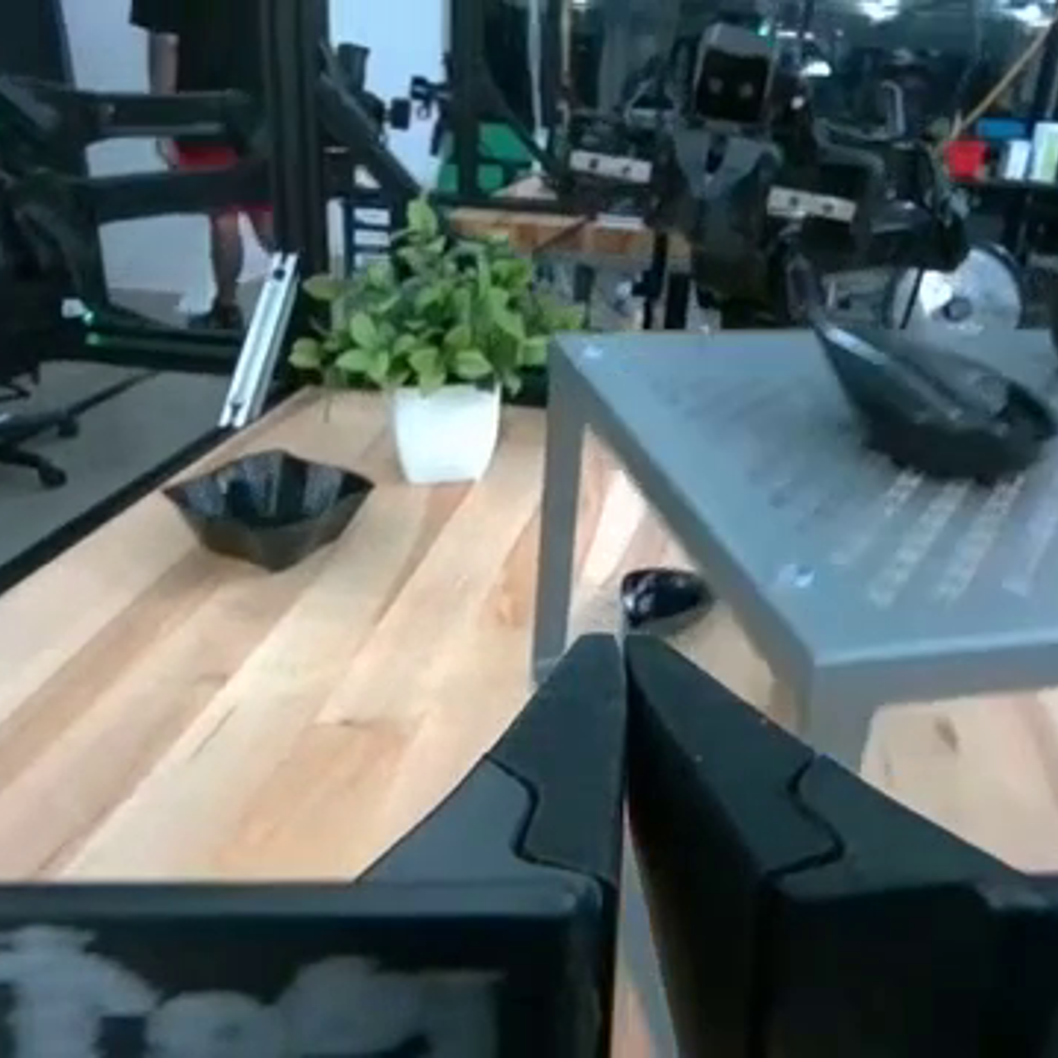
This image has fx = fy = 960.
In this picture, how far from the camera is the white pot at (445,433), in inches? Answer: Roughly 23.2 inches
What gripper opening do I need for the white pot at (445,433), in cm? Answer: Roughly 6.4 centimetres
